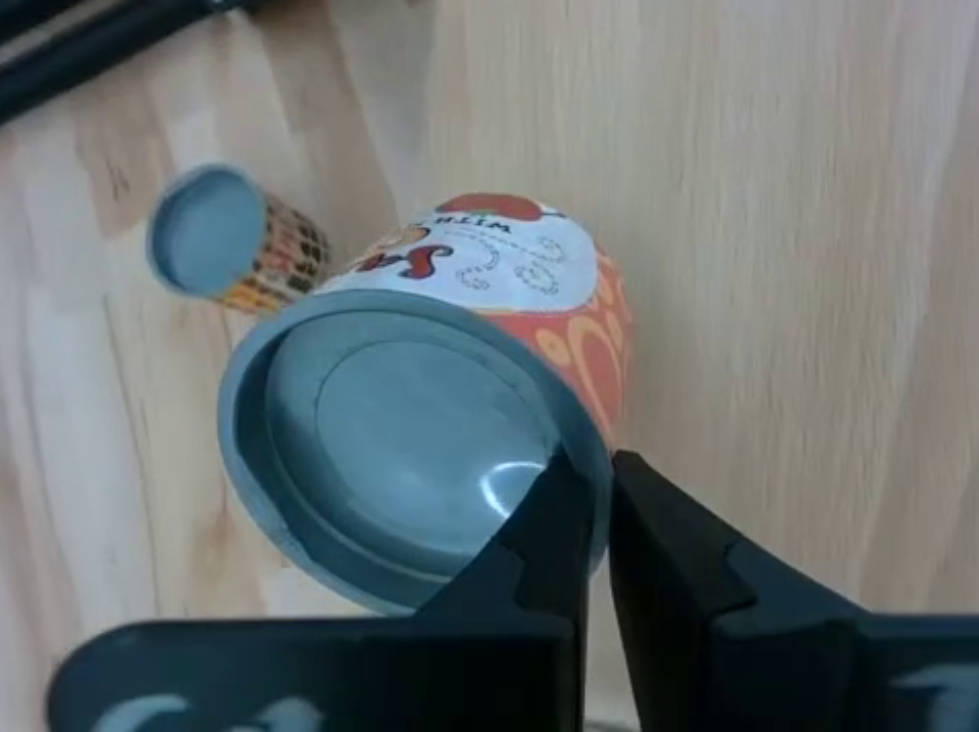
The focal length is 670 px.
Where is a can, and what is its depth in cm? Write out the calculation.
Pixel: (237, 251)
Opposite edges: (200, 296), (271, 195)
Size in pixels = √((271 - 200)² + (296 - 195)²) = 123 px
Physical size ≈ 5.5 cm
Distance = focal length × physical size / size in pixels = 670 × 5.5 / 123 = 30.0 cm
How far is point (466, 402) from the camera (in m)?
0.112
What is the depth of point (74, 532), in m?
0.359
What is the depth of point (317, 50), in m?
0.365
